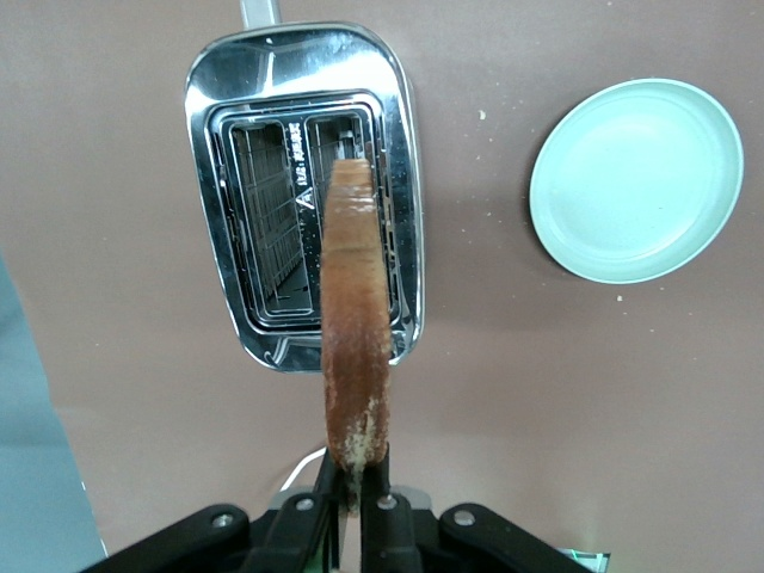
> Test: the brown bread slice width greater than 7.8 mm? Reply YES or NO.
YES
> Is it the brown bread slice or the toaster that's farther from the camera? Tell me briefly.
The toaster, I'd say.
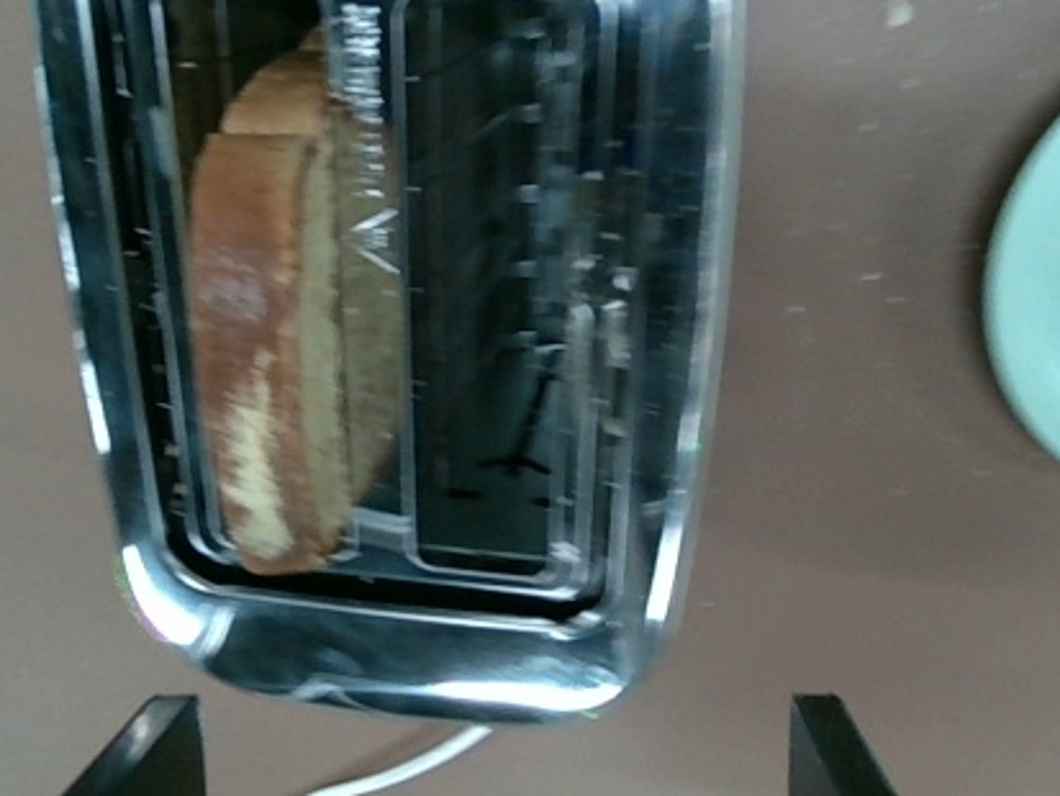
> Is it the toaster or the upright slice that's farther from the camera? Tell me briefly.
The toaster, I'd say.
